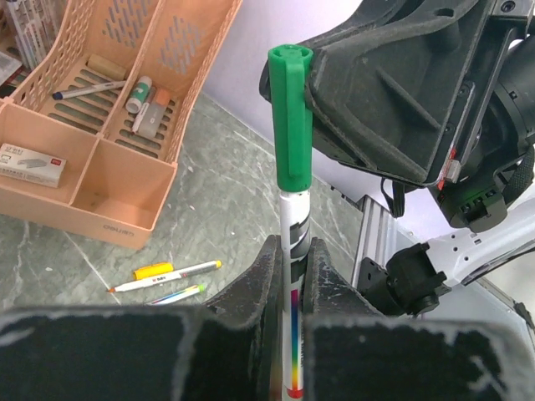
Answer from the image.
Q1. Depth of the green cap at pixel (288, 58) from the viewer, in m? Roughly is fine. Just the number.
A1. 0.09

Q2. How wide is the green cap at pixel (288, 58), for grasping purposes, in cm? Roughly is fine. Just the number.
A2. 1

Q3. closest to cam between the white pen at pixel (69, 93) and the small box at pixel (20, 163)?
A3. small box

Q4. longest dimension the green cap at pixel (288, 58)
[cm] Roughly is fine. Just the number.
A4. 4

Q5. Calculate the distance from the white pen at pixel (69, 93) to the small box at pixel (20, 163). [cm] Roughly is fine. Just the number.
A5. 17

